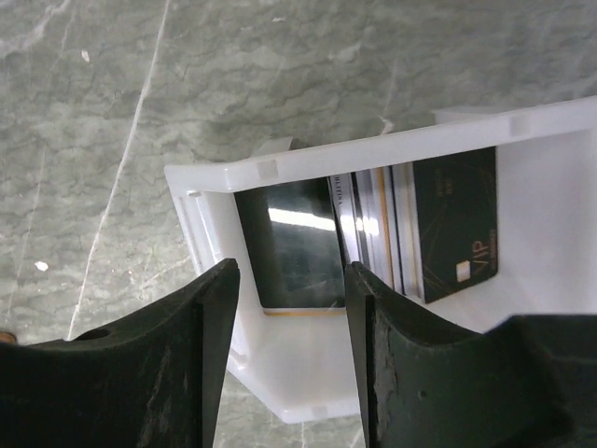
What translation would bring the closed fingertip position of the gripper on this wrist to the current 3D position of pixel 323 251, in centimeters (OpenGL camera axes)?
(1.3, 0.0, -5.1)

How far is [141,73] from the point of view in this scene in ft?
0.634

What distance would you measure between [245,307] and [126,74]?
0.459 ft

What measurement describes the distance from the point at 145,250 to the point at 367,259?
5.30 inches

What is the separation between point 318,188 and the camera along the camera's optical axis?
7.51 inches

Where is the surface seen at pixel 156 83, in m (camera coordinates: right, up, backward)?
(-0.080, 0.074, -0.195)

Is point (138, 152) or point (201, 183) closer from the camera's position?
point (201, 183)

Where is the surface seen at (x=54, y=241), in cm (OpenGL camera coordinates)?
(-15.4, -1.2, -22.3)

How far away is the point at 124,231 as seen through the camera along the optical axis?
221 millimetres

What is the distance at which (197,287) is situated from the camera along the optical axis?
11.1 centimetres

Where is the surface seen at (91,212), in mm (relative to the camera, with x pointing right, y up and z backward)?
(-128, 5, -217)

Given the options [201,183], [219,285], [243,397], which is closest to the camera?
[219,285]

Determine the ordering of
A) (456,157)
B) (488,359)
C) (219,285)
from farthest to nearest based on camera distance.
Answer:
(456,157) > (219,285) > (488,359)

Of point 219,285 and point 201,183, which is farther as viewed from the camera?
point 201,183

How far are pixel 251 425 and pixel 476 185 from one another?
0.743 feet

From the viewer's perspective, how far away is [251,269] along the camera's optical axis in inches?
8.19

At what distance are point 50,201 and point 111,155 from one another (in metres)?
0.049

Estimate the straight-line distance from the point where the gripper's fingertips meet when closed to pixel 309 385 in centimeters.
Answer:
6.7

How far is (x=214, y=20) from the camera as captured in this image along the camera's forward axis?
18.5 centimetres

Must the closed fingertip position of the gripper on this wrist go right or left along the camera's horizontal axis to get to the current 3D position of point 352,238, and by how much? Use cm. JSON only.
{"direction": "right", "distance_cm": 2.8}

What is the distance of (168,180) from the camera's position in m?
0.176

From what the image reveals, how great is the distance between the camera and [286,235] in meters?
0.199

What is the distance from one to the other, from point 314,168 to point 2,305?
0.789ft

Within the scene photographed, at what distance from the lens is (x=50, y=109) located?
0.653ft

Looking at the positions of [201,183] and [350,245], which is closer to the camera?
[201,183]

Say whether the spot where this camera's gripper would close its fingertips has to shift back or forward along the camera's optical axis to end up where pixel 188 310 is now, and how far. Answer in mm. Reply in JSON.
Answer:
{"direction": "back", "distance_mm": 56}

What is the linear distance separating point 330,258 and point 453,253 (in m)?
0.068
